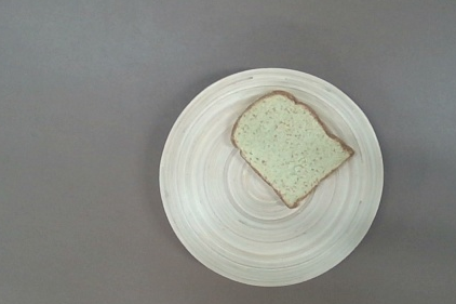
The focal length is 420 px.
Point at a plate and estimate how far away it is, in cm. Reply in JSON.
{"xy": [229, 234], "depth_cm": 60.2}
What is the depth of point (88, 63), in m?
0.584
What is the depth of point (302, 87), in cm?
54.5
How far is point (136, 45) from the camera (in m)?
0.579
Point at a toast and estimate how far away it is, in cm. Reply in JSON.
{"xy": [292, 148], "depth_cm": 55.9}
